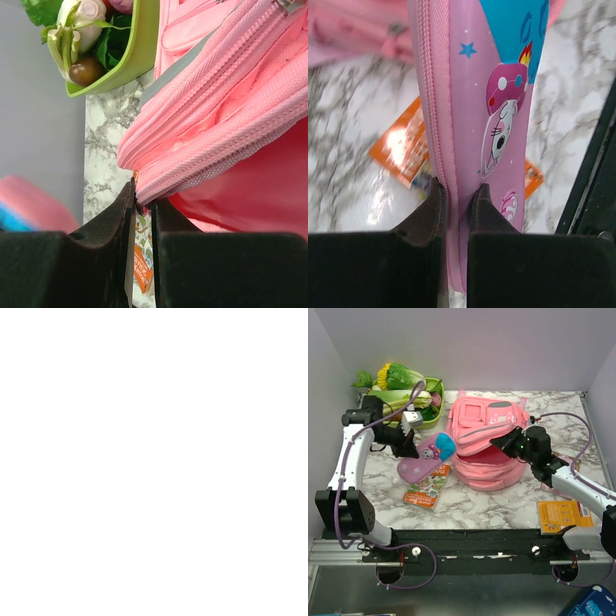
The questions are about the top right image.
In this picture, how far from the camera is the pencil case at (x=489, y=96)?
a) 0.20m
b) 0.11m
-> b
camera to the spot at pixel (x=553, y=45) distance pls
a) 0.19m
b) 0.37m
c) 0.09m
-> b
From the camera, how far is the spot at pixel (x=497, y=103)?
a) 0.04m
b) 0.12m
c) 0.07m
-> b
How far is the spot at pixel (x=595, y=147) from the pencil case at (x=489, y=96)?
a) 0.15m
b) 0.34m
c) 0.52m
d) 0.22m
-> b
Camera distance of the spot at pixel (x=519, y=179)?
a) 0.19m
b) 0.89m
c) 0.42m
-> a
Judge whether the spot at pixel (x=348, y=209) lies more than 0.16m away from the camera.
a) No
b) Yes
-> b
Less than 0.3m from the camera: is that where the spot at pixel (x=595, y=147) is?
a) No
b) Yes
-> a
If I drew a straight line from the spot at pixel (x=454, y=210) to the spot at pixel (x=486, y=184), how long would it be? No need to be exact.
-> 0.04m
